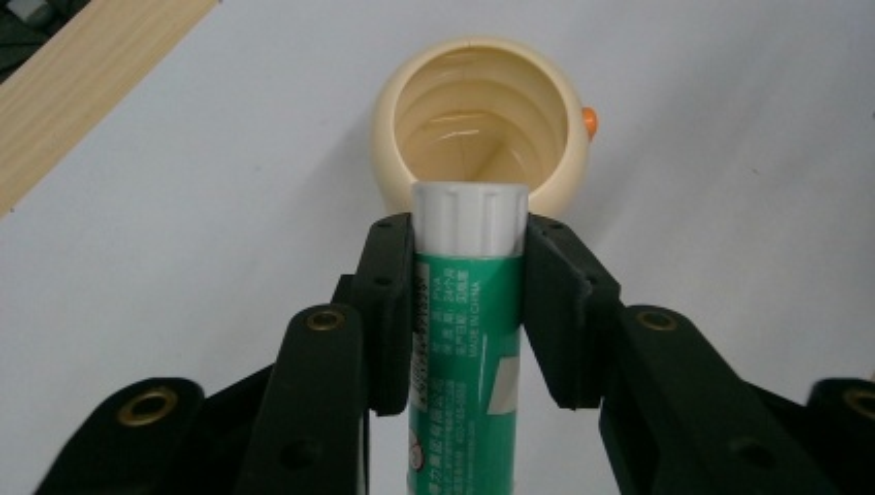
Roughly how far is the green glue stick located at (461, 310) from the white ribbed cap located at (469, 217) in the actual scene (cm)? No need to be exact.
about 2 centimetres
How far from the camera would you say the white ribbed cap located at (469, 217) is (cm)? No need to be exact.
about 9 centimetres
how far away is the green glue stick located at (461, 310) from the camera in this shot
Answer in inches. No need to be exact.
about 4 inches
